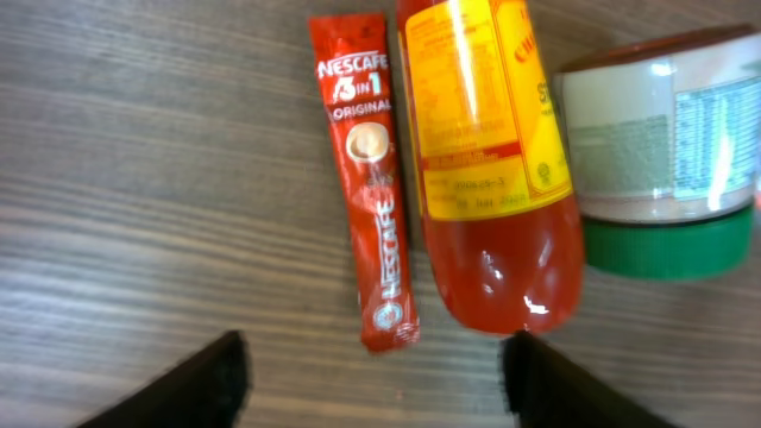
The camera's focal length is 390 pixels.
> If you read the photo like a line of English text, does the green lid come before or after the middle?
after
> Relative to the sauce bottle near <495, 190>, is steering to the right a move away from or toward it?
toward
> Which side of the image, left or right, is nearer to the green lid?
right
